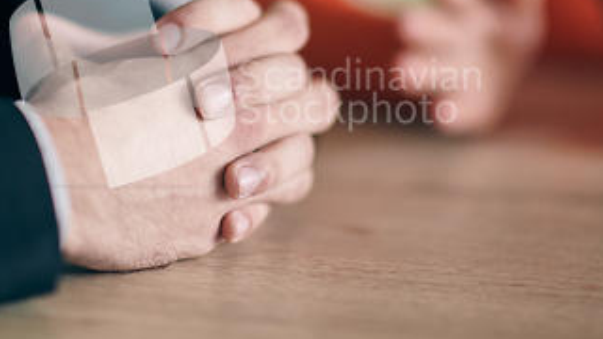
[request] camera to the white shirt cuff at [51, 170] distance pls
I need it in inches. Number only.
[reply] 16
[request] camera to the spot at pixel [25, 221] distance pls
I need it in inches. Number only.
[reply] 15
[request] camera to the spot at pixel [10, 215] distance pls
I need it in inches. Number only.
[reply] 15
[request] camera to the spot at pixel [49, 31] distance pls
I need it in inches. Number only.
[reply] 21
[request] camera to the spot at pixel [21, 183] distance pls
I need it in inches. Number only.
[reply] 15
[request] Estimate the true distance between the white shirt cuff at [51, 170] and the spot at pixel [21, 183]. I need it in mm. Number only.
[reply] 22
